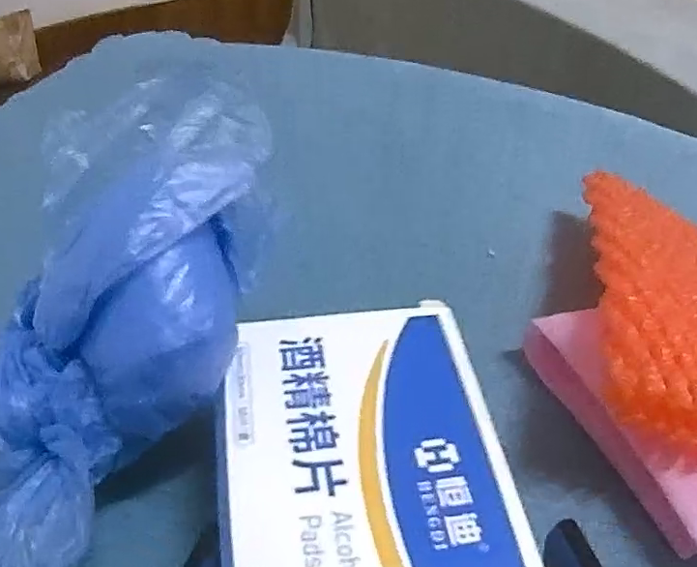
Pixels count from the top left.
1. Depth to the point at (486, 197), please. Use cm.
About 23.9 centimetres.
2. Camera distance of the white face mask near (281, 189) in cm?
I can't answer that: there isn't a white face mask in the photo.
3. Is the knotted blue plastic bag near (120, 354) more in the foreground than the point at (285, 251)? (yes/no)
Yes.
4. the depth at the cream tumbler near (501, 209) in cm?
No cream tumbler in view, so I can't say.
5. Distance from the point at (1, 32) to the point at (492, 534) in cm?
About 227.6 centimetres.
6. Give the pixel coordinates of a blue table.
(390, 161)
